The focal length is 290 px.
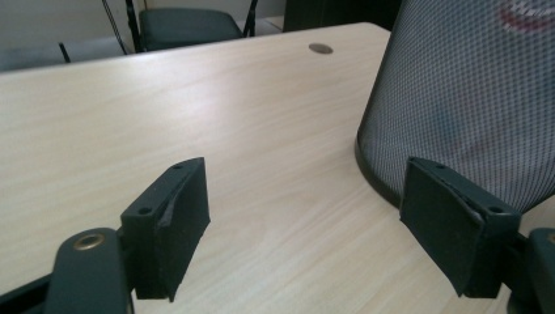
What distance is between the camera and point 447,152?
231mm

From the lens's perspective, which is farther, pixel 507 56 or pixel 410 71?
pixel 410 71

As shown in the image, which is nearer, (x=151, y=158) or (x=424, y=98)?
(x=424, y=98)

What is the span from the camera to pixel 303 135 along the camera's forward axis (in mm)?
353

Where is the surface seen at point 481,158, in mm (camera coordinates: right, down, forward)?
(158, 1, 219)

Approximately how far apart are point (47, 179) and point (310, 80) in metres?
0.361

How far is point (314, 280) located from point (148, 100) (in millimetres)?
295

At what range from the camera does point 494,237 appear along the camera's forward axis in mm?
66

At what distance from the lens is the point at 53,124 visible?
310 millimetres

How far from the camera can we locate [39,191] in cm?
25.0

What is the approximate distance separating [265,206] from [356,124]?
18.7 cm

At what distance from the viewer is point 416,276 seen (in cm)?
24.0

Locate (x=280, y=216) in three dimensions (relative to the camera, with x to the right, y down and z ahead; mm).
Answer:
(3, 55, 265)

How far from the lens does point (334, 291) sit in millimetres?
222

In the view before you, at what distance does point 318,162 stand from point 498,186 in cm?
16.3

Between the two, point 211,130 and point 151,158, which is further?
point 211,130

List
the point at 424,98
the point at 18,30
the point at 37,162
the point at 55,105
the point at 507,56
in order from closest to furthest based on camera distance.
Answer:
the point at 507,56, the point at 424,98, the point at 37,162, the point at 55,105, the point at 18,30

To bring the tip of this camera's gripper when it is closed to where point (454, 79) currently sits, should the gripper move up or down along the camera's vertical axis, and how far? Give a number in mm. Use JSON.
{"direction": "up", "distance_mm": 64}

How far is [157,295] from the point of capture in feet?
0.228

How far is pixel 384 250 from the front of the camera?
25.3cm

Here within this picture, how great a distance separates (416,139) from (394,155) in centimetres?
3.1

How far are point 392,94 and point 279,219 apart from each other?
0.502 feet

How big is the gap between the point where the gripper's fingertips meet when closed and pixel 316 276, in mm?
147

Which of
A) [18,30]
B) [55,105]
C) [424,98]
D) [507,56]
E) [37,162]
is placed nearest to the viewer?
[507,56]

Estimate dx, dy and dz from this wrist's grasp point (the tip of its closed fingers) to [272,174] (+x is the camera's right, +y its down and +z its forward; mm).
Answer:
(-15, 11, 187)

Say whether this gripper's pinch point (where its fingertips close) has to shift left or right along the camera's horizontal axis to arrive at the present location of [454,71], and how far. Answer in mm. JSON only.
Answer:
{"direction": "right", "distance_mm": 117}

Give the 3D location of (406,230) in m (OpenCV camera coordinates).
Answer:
(0.123, 0.071, 0.270)
